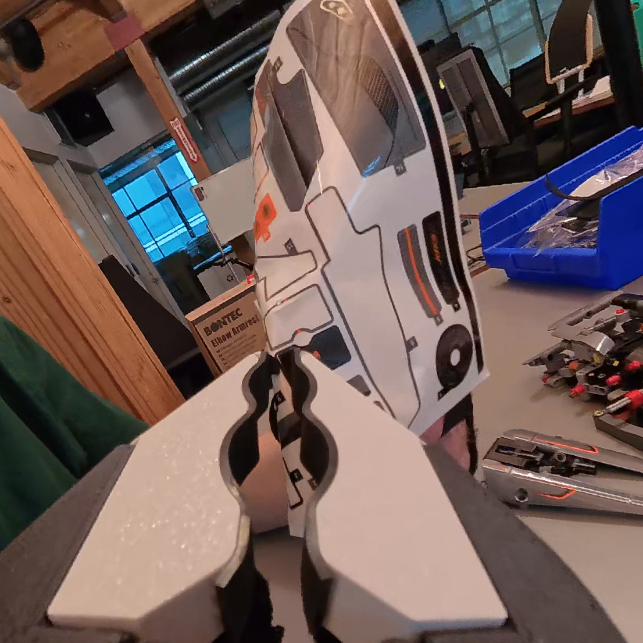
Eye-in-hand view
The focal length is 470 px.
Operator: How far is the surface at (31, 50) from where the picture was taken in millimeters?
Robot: 4388 mm.
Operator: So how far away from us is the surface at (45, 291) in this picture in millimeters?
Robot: 627 mm.
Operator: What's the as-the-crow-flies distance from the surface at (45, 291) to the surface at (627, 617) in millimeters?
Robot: 693 mm.
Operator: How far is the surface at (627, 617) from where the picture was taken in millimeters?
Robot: 226 mm.
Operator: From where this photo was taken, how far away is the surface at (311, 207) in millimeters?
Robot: 152 mm.
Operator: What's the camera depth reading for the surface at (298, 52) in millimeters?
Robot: 150 mm.
